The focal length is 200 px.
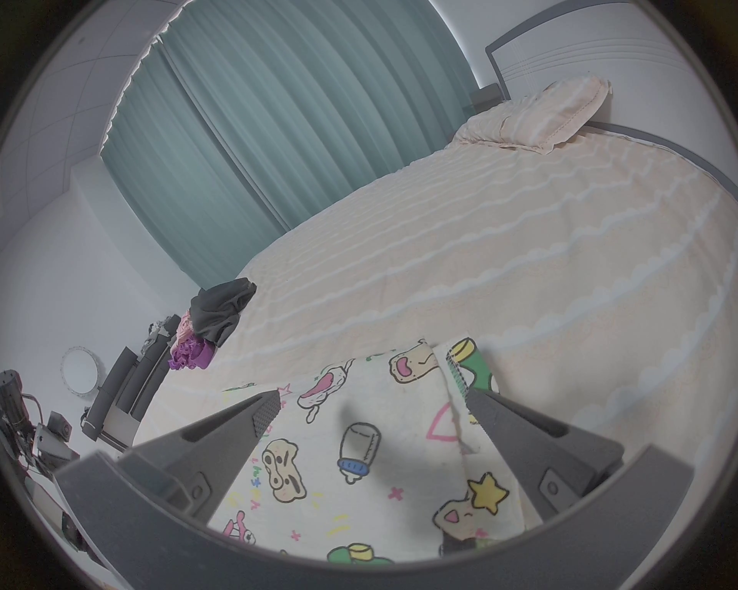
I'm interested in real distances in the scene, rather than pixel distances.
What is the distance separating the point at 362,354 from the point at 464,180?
1.482 feet

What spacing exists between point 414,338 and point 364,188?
3.401ft

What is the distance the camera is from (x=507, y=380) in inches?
4.47

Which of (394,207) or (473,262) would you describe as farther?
(394,207)

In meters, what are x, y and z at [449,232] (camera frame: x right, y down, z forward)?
(0.120, -0.095, 0.276)

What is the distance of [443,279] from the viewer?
0.22 m

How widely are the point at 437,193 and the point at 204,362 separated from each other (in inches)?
27.85

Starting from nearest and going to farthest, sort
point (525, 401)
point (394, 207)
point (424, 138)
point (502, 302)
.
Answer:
1. point (525, 401)
2. point (502, 302)
3. point (394, 207)
4. point (424, 138)

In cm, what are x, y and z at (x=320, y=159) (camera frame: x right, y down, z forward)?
(-33.2, -94.3, 119.4)

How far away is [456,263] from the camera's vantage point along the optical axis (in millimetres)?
224

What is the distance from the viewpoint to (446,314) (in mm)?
182

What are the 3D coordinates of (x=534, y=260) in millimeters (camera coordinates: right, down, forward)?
(168, -37, 164)

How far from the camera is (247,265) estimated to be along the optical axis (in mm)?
1292

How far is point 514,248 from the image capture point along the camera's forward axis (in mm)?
189

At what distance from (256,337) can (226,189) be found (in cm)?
162.8

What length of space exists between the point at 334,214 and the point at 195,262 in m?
2.01

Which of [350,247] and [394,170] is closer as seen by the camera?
[350,247]

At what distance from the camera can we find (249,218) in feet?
4.83

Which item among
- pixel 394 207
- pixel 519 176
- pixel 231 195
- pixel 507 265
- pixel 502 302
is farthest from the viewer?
pixel 231 195

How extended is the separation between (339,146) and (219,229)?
130.9cm

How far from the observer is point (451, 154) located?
0.67m

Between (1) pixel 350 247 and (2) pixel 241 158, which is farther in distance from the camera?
(2) pixel 241 158

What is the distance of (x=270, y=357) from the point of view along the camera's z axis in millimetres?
286
